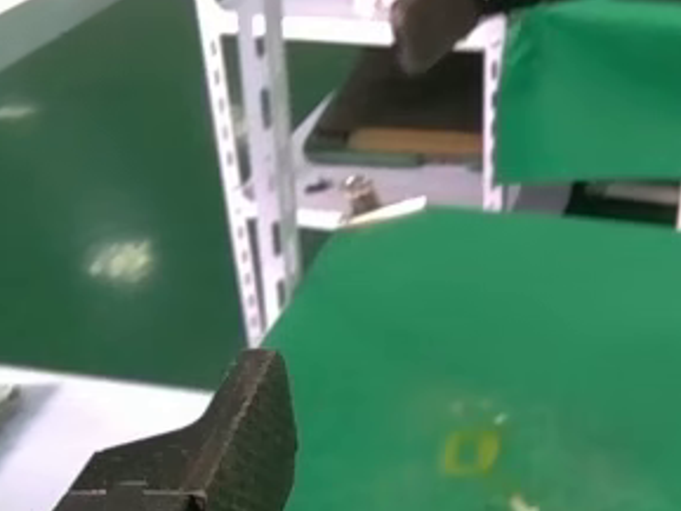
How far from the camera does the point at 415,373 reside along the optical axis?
0.683 metres

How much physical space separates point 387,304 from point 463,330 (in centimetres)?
6.3

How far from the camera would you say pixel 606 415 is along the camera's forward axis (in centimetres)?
63.4

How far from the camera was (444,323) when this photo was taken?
733 mm

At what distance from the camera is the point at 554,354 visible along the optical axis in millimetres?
695

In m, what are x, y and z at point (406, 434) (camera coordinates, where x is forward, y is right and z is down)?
(0.629, 0.041, 0.110)

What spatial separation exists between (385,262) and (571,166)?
2.494 feet

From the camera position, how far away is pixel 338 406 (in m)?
0.658

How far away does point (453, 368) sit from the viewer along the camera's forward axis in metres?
0.688

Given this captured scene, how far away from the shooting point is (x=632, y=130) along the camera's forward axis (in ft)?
4.832

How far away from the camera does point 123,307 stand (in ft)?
7.441

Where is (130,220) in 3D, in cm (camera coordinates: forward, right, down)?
(256.2, -47.7, -7.9)

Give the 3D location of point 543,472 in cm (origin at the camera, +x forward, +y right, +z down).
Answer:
(59.1, 11.9, 12.8)

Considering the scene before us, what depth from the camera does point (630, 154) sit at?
149.2 cm
